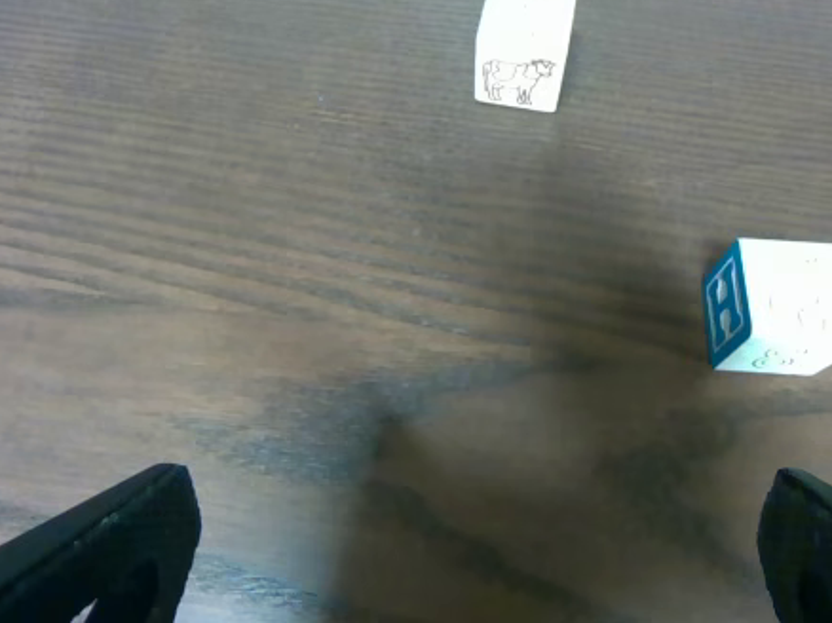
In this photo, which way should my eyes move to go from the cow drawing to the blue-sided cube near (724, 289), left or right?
Right.
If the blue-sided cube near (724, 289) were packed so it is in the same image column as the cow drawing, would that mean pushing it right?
No.
